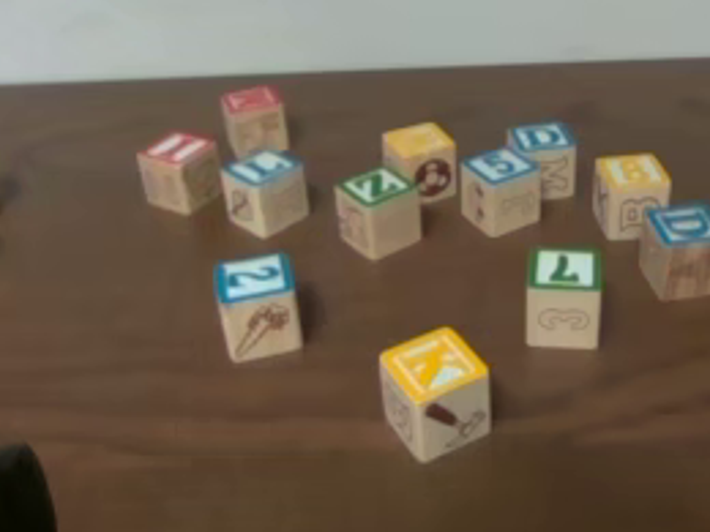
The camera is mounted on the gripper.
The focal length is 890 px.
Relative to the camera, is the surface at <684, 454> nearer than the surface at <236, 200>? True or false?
true
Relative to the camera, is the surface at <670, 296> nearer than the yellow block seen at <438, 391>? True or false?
false
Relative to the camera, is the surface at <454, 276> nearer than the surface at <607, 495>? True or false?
false
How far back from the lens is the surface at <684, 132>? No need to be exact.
~20 inches
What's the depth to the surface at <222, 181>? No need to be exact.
~18 inches
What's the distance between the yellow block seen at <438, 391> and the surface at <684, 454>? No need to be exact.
~4 inches
